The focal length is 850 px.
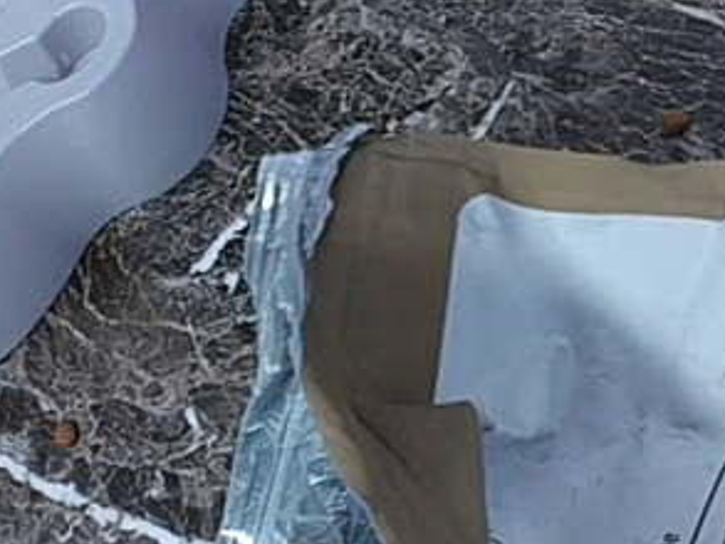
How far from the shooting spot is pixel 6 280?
11.46 inches

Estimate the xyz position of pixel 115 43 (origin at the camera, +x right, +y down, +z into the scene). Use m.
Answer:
(-0.087, -0.077, 0.278)

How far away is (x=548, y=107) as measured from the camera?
0.277m

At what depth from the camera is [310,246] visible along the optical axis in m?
0.155

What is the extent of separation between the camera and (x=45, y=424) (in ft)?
0.952

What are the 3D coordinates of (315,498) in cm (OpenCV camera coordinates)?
(-1.3, 5.8, 21.4)

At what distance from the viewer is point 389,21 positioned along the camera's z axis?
0.311 meters

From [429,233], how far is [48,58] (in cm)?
20.3

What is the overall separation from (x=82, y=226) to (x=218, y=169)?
56 millimetres

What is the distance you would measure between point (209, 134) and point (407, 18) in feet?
0.282

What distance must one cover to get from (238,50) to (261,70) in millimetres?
16

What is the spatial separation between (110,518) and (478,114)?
0.185 metres

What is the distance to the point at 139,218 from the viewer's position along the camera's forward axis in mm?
311

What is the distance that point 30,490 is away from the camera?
0.282 m

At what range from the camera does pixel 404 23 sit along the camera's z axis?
0.308 metres

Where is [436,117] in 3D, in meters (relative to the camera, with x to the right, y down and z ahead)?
(0.025, -0.053, 0.288)

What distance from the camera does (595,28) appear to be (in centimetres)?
28.3
